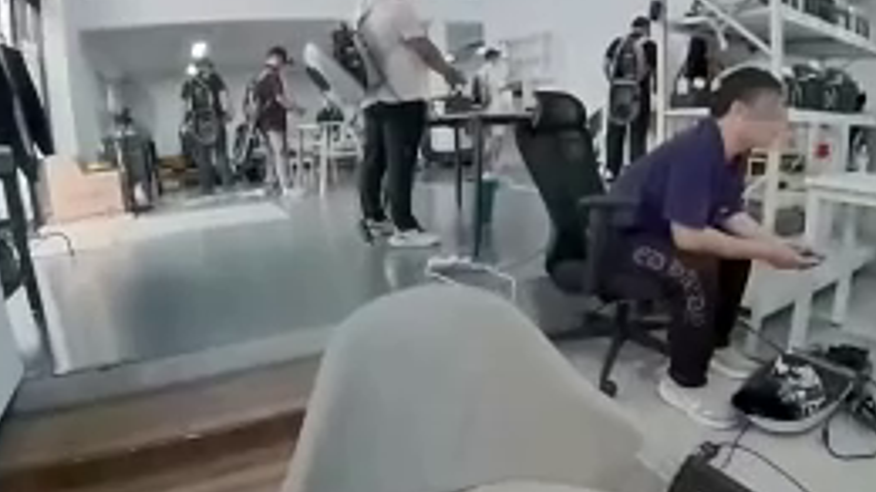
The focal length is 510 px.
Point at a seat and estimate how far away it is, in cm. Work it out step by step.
Pixel: (557, 146)
Endpoints: (534, 113), (627, 341)
Size in the image = sqrt((627 - 534)^2 + (341 - 113)^2) = 246 px
True size: about 98.9 cm
Distance from the camera = focal length * true size / size in the image = 510 * 98.9 / 246 = 205.0 cm
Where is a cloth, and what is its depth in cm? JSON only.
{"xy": [685, 183], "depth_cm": 149.5}
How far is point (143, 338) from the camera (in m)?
1.774
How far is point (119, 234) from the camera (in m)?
3.708
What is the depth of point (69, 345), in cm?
173.6
